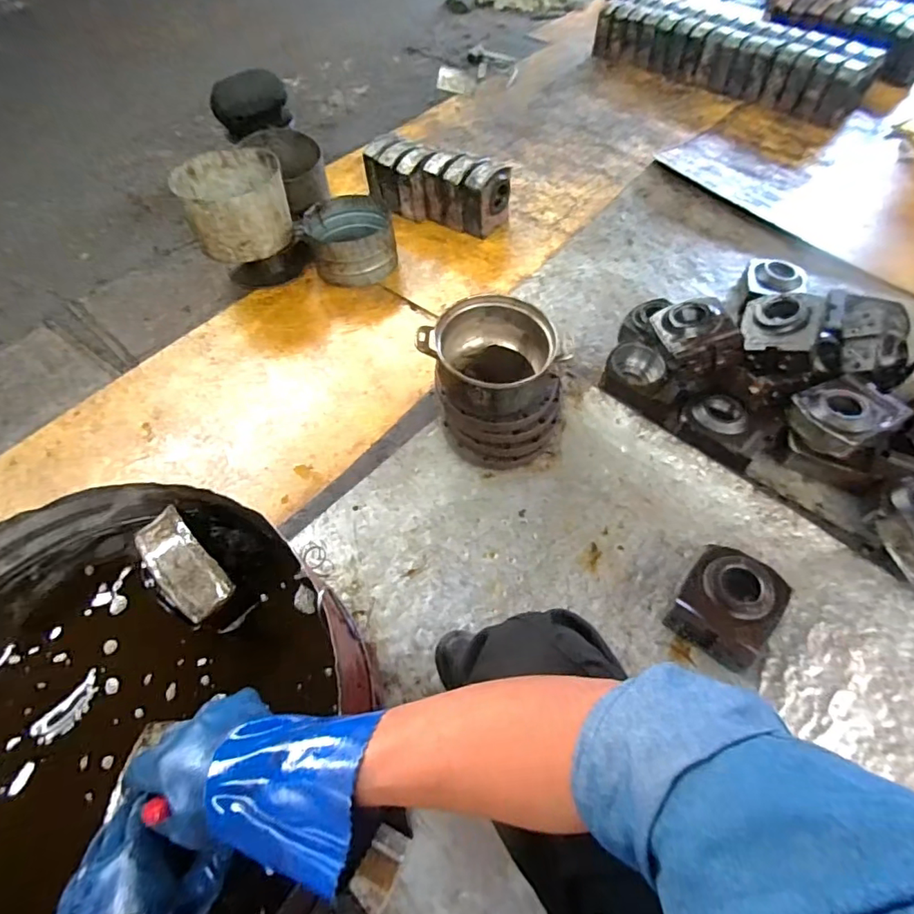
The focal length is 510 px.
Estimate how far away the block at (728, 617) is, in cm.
93.5
